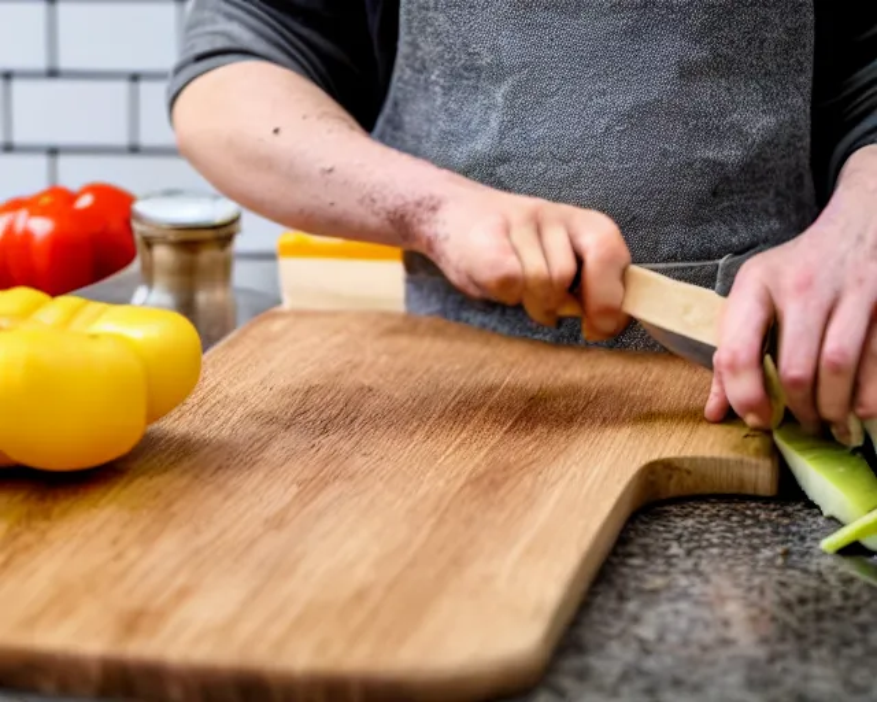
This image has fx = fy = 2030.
Q1. Is the glass jar more than 400 centimetres from where the picture was taken?
A1. no

Q2. Which is farther from the spot the photo was taken from, the spot at <113, 420> or the metal jar lid?
A2. the metal jar lid

Q3. Give me the depth of the spot at <711, 15>. Measure in centimeters.
A3. 135 centimetres

